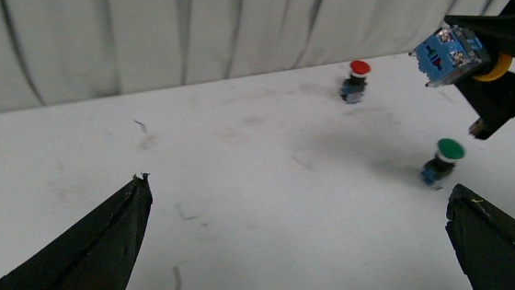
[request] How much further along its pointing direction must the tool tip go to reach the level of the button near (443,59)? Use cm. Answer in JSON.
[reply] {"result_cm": 14}
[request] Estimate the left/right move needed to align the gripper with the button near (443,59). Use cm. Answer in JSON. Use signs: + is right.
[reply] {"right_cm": 11}
